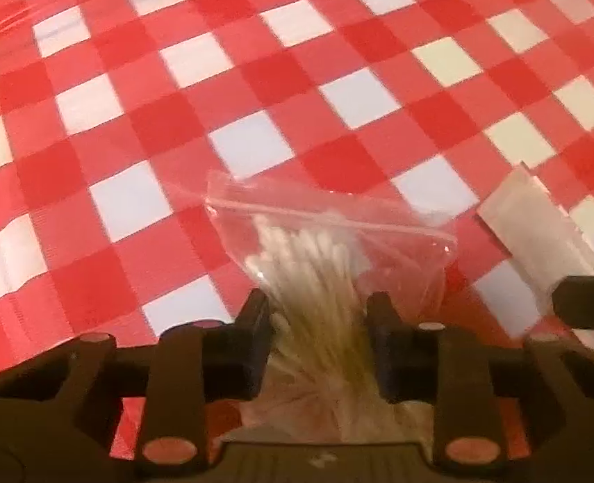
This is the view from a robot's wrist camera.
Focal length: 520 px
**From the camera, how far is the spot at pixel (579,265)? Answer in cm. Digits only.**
16.8

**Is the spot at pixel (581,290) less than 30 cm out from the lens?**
Yes.

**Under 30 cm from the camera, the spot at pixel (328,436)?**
Yes.

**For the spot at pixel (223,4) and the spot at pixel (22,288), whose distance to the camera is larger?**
spot at pixel (223,4)

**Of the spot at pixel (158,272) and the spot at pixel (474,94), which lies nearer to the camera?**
spot at pixel (158,272)

